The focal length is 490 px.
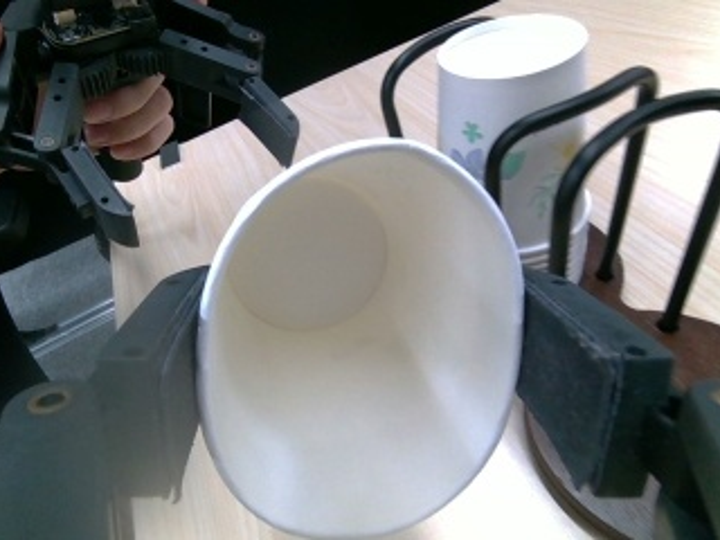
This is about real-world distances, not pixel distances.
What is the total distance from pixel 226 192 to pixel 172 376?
362mm

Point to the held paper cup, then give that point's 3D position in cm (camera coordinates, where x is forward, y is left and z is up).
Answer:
(361,338), at (16.0, 0.0, -2.2)

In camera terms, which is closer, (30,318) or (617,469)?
(617,469)

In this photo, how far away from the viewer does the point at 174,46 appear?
215mm

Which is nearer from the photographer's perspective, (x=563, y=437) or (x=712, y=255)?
(x=563, y=437)

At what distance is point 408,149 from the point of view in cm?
8.5

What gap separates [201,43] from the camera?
0.222 m

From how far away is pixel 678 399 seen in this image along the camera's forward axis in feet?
0.240

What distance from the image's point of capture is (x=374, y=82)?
19.37 inches

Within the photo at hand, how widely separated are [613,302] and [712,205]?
7.4 centimetres

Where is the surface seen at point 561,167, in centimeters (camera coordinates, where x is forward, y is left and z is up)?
(19.9, -7.9, 4.0)

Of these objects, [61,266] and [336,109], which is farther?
[61,266]

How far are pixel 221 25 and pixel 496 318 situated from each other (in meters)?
0.203

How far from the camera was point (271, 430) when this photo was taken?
0.104 meters

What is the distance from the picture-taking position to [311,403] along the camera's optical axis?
12.7cm

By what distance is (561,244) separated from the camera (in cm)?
16.1

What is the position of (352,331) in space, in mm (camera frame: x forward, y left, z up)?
(163, 3, -20)

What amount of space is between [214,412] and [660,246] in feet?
0.899
